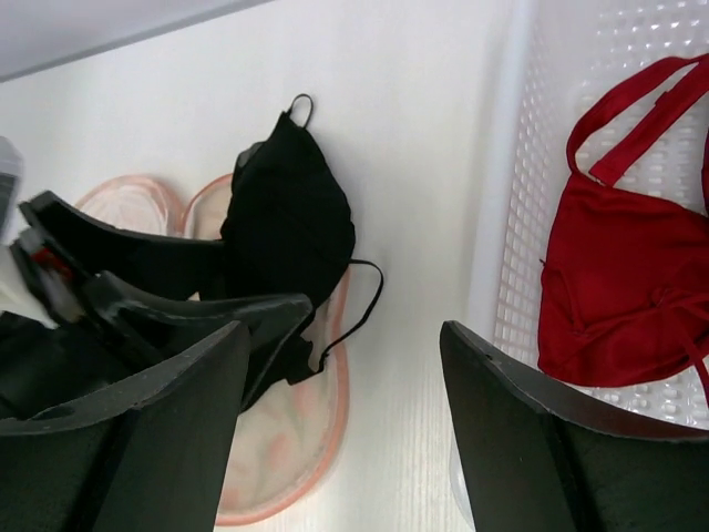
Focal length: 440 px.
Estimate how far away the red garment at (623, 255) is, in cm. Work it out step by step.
True span ≈ 20.8 cm
Endpoints: (623, 82), (623, 386)
Span in pixels = 386 − 82 = 304 px
Depth = focal length × true span / span in pixels = 440 × 20.8 / 304 = 30.1 cm
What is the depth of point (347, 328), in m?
0.363
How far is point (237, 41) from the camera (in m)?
0.487
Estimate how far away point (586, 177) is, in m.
0.301
